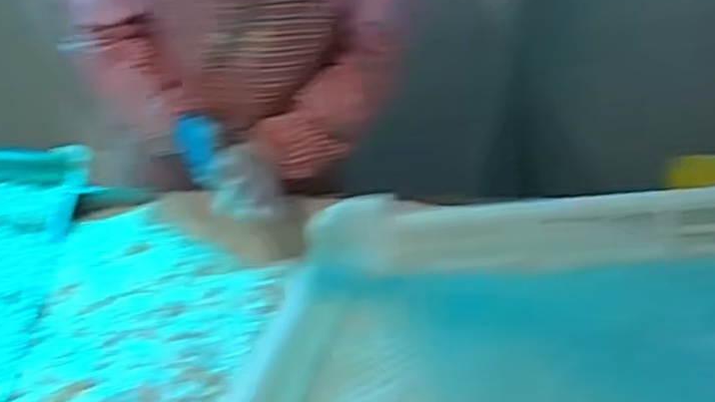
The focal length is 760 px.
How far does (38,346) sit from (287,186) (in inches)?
16.88

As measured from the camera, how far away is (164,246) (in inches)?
39.55

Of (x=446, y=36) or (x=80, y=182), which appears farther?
(x=446, y=36)

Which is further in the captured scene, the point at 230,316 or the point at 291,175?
the point at 291,175

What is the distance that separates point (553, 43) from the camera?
8.144 ft

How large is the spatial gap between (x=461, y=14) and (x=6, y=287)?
1.49m

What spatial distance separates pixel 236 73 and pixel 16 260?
0.41 meters

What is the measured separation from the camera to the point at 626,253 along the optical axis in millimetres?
549

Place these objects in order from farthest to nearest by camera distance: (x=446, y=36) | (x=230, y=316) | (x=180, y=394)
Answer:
(x=446, y=36)
(x=230, y=316)
(x=180, y=394)

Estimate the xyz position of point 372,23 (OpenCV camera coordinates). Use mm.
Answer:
(19, -249, 1093)

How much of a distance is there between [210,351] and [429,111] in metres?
1.64

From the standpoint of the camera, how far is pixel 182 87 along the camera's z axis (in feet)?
3.69

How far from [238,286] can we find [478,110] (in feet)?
5.02

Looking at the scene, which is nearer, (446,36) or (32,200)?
(32,200)

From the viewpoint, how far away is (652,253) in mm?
541

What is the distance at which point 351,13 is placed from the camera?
1.10 meters

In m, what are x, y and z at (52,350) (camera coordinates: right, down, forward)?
(-0.352, 0.172, 0.848)

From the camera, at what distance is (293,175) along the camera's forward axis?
1.13 metres

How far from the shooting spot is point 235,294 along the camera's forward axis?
0.88 m

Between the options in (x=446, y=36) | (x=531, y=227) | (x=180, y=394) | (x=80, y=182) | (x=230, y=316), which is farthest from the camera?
(x=446, y=36)

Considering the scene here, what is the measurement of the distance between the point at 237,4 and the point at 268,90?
126 millimetres

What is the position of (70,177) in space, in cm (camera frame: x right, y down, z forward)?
(-47.9, -4.0, 124.2)

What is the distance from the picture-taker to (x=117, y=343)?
831 mm
